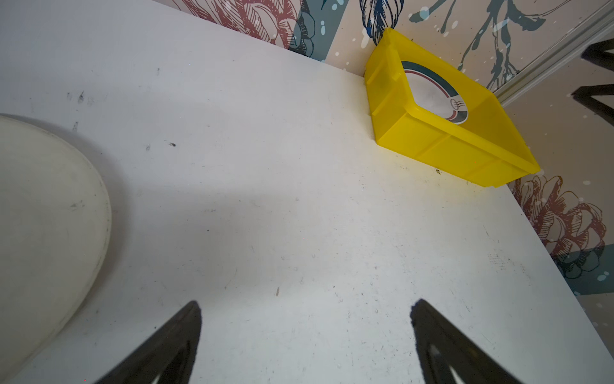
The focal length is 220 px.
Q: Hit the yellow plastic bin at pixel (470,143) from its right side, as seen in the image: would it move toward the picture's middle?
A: yes
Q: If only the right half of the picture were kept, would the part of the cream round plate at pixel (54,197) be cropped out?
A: yes
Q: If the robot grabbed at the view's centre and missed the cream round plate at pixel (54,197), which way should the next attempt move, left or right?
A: left
